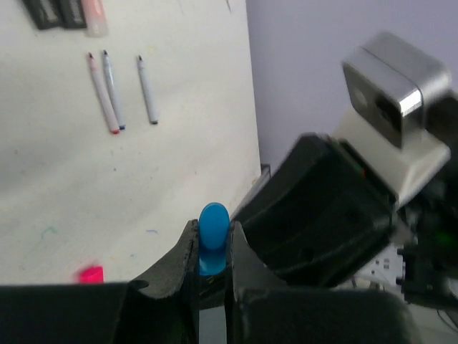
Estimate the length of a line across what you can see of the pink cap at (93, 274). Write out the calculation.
True size ≈ 2.5 cm
Edges: (79, 274), (102, 274)
Size in pixels = 102 - 79 = 23 px
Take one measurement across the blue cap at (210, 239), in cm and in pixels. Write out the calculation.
True size ≈ 1.0 cm
Edges: (200, 239), (225, 239)
Size in pixels = 225 - 200 = 25 px
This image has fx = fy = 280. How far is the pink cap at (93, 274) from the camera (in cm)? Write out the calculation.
Distance = focal length × true size / size in pixels = 280 × 2.5 / 23 = 30.4 cm
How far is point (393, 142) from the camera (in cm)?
13.8
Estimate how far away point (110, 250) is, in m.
0.340
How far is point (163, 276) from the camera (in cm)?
7.5
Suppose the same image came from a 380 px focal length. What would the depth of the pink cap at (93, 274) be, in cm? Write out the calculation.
Distance = focal length × true size / size in pixels = 380 × 2.5 / 23 = 41.3 cm
